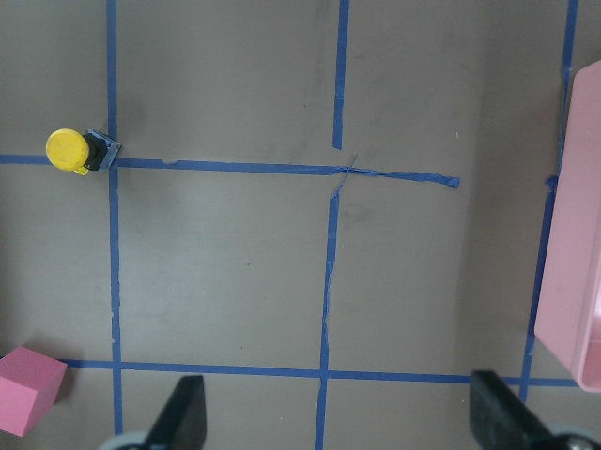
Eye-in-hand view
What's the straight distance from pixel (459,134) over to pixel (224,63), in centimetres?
26.0 cm
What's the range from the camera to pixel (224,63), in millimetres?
458 mm
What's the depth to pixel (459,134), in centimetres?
46.7 cm
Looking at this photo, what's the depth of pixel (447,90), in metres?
0.460 m
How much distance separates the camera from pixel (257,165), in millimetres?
474 mm
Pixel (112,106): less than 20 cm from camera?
no
